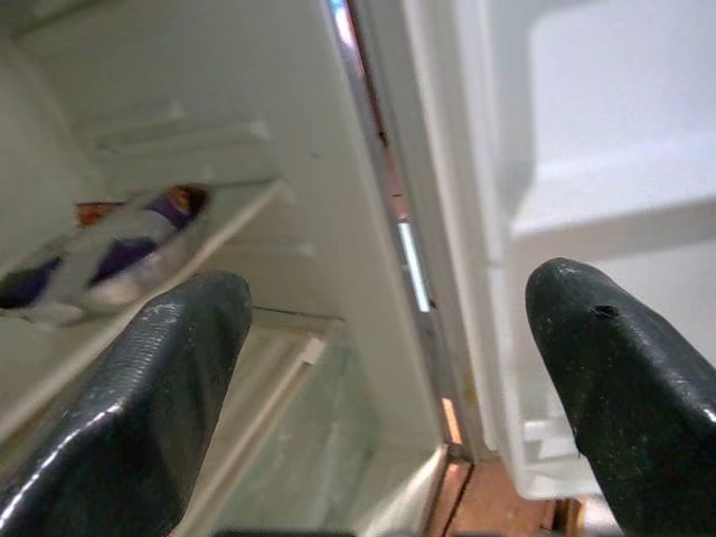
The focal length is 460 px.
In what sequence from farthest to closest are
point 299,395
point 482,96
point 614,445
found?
point 299,395 > point 482,96 > point 614,445

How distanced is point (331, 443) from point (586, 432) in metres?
0.513

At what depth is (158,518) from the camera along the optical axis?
0.067 meters

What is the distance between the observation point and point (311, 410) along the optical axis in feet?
1.656

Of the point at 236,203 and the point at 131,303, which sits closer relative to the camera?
the point at 131,303

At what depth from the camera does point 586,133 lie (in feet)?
1.051

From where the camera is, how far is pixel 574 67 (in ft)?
0.986

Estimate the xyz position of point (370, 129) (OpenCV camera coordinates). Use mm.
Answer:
(9, -108, 356)

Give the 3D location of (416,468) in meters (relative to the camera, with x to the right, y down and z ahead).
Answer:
(0.076, 0.266, 0.603)

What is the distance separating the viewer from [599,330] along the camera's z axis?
7.3cm

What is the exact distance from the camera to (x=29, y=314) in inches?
11.95

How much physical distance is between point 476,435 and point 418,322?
0.213 m

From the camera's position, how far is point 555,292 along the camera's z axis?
89 millimetres

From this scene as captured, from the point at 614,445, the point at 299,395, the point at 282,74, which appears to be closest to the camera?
the point at 614,445

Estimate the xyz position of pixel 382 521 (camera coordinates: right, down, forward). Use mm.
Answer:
(28, 313, 560)

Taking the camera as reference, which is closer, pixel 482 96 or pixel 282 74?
pixel 482 96

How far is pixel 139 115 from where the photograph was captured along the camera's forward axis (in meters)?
0.444

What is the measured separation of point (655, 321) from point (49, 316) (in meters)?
0.343

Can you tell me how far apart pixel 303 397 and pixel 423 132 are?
0.299 meters

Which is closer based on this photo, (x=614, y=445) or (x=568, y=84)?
(x=614, y=445)

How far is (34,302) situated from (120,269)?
5.9cm

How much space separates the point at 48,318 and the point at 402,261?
0.280 m

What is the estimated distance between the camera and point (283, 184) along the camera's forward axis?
42.6 centimetres
